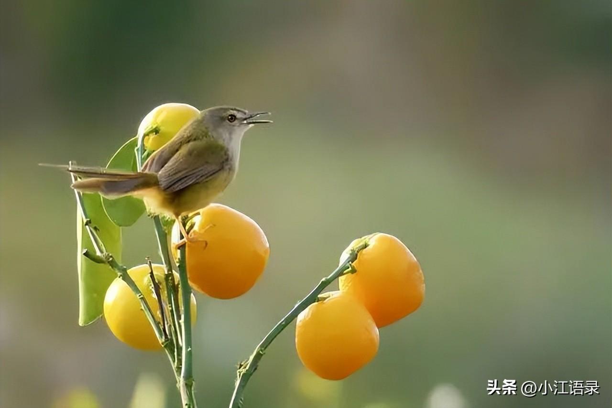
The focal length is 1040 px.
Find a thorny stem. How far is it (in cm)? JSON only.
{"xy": [119, 272], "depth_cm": 47.4}
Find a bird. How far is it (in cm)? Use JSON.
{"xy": [180, 165], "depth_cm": 52.2}
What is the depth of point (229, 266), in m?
0.499
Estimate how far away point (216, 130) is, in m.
0.559
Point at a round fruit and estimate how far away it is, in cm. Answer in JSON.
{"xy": [224, 251], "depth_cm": 49.9}
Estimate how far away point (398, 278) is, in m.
0.498
